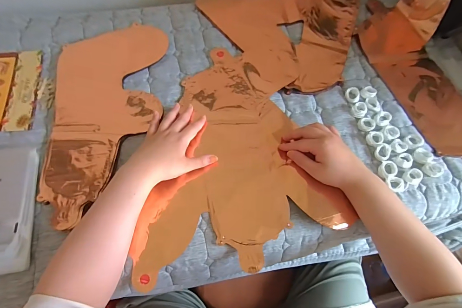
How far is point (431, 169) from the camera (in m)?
0.46
